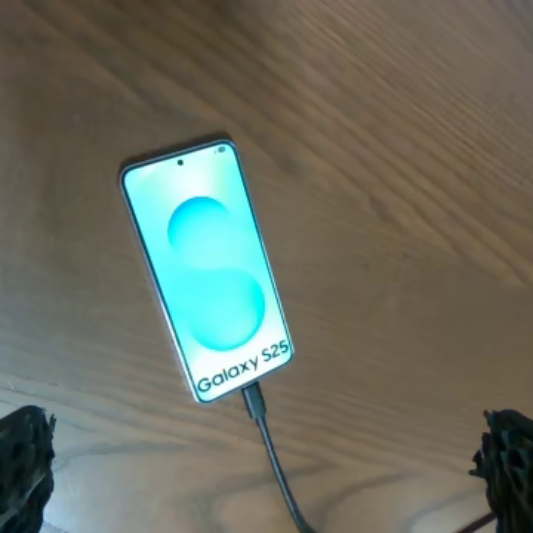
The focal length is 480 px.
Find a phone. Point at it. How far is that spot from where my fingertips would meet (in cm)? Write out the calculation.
Where the fingertips would meet: pixel (261, 437), depth ≈ 9.5 cm
Phone: pixel (184, 185), depth ≈ 26.7 cm
Forward = object depth - fingertip depth = 26.7 - 9.5 = 17.2 cm
Right of the fingertips ≈ -4.4 cm
Down from the fingertips ≈ -7.9 cm
Straight-line distance = √(forward² + right² + down²) = √(17.2² + (-4.4)² + (-7.9)²) = 19.4 cm
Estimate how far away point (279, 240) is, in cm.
30.8
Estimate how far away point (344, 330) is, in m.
0.341
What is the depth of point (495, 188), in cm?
40.3
